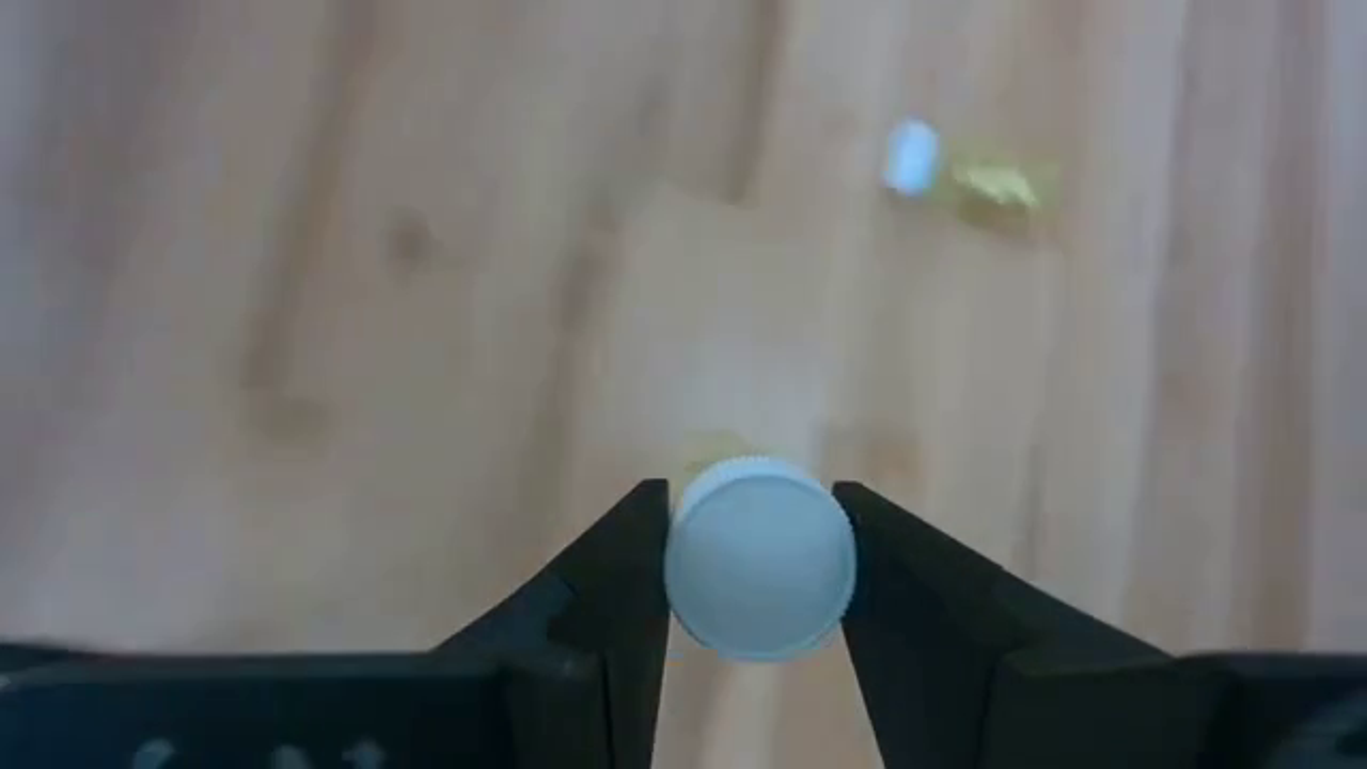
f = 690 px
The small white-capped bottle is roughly 24 millimetres across.
